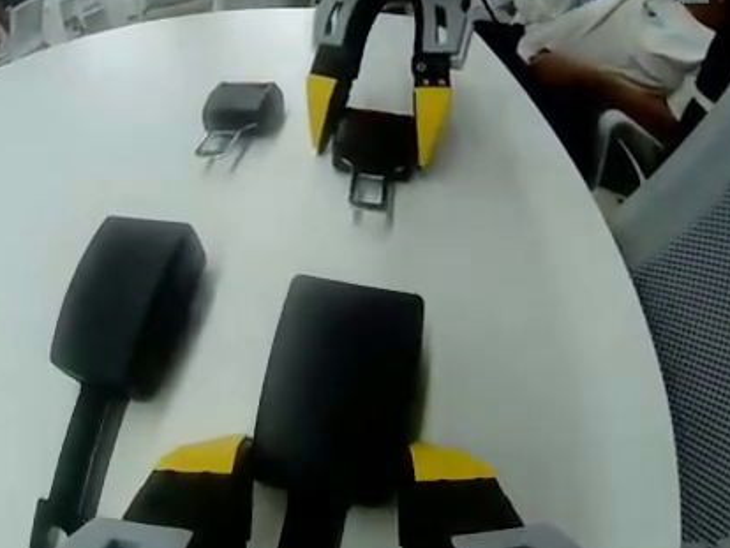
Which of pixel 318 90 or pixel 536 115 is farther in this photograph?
pixel 536 115

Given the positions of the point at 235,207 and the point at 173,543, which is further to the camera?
the point at 235,207

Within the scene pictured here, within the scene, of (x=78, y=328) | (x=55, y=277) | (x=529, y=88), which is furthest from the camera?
(x=529, y=88)

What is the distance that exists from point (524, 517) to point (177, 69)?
0.442 metres

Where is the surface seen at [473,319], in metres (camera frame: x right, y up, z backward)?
(0.049, -0.020, -0.162)

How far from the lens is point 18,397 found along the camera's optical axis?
10.5cm

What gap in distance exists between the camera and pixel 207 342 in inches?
5.50

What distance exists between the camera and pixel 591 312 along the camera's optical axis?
0.173m

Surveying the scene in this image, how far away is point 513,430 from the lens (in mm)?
132

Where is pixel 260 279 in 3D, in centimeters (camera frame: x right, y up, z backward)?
(-4.6, -0.2, -16.2)

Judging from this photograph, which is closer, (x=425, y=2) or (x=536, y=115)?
(x=425, y=2)

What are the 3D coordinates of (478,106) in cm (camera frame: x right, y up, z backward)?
(10.5, 14.7, -30.0)

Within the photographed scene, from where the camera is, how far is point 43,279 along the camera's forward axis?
0.469ft

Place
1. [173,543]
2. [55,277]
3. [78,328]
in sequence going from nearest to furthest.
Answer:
[173,543]
[78,328]
[55,277]

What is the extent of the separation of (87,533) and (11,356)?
0.432ft

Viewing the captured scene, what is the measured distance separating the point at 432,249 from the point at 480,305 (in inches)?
1.48

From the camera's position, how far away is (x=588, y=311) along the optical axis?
174 mm

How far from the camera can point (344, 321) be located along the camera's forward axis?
118mm

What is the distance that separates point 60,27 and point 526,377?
3521mm

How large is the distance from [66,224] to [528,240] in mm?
269

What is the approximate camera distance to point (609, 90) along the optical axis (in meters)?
0.671

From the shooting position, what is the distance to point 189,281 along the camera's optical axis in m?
0.145

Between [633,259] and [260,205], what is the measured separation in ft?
0.803
